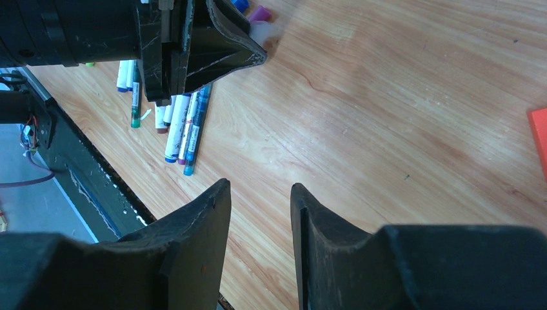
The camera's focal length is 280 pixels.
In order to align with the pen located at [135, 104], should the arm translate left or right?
left
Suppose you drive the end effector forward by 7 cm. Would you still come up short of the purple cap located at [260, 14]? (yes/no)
yes
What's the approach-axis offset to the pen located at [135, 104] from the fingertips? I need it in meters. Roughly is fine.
roughly 0.19 m
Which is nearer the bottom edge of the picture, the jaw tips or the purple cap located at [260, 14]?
the jaw tips
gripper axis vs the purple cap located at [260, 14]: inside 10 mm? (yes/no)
no
